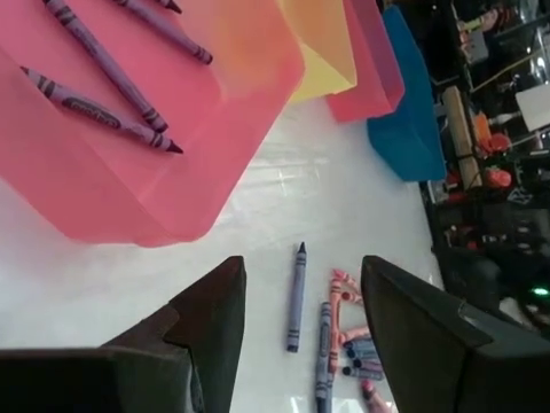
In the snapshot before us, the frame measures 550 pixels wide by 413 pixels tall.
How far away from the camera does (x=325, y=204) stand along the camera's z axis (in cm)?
40.6

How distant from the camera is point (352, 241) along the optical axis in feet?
1.47

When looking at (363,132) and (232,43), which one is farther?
(363,132)

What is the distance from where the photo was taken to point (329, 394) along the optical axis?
30.5 centimetres

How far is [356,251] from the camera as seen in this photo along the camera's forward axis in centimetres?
45.2

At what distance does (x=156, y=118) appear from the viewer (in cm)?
21.0

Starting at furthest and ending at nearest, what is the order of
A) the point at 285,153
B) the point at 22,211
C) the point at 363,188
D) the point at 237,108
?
the point at 363,188 → the point at 285,153 → the point at 237,108 → the point at 22,211

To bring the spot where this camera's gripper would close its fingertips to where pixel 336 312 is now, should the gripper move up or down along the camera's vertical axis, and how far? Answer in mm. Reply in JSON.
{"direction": "down", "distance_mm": 80}

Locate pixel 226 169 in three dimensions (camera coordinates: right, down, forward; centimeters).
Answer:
(-2.4, -1.8, 18.2)

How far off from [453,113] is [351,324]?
2496 mm

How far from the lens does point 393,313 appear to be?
8.4 cm

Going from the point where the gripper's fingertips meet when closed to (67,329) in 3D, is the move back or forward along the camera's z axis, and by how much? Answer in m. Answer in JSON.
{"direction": "forward", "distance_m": 0.048}

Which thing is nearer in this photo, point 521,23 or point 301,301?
point 301,301

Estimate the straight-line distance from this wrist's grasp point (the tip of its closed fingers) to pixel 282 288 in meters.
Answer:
0.20

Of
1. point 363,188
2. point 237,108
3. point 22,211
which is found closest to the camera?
point 22,211

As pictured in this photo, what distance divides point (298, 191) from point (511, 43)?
13.633 feet

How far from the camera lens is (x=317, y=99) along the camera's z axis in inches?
17.76

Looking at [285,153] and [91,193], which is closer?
[91,193]

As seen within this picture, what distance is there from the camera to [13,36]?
0.16 meters

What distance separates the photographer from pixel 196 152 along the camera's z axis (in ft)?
0.75

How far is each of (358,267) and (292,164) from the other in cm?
16.4

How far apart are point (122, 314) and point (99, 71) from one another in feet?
0.42

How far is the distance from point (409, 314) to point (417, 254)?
66.6 cm

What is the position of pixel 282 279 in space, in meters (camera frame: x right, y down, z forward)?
(0.006, 0.060, 0.304)

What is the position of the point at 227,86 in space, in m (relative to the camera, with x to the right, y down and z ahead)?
(-0.037, -0.092, 0.287)

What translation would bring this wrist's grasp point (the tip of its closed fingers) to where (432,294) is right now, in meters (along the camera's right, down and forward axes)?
(0.025, -0.002, -0.031)

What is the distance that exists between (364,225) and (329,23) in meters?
0.25
